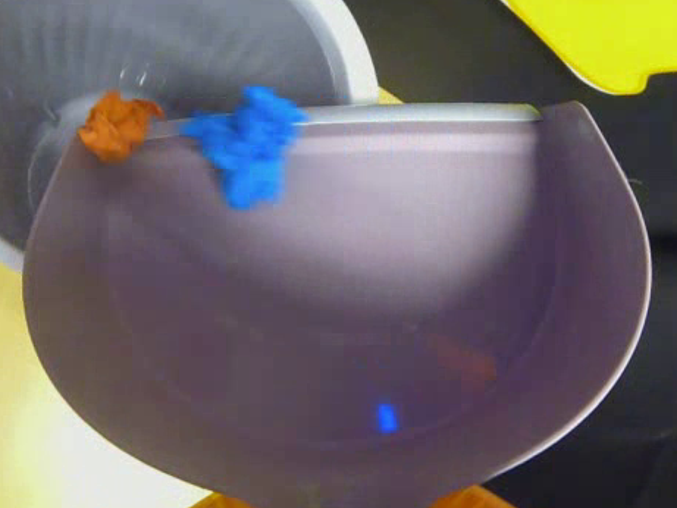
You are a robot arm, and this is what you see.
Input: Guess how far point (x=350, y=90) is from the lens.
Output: 10.2 inches
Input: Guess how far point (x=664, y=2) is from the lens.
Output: 7.8 inches
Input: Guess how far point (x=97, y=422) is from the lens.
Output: 4.5 inches
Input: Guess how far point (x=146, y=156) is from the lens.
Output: 7.3 inches
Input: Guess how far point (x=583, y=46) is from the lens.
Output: 11.0 inches
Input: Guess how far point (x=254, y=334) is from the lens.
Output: 6.9 inches
